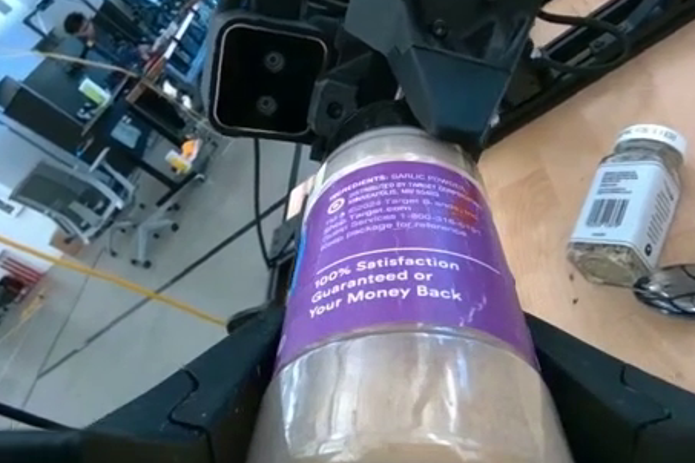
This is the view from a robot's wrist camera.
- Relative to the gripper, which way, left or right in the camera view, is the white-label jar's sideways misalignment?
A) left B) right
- B
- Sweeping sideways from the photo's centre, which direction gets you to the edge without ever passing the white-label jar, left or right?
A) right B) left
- B
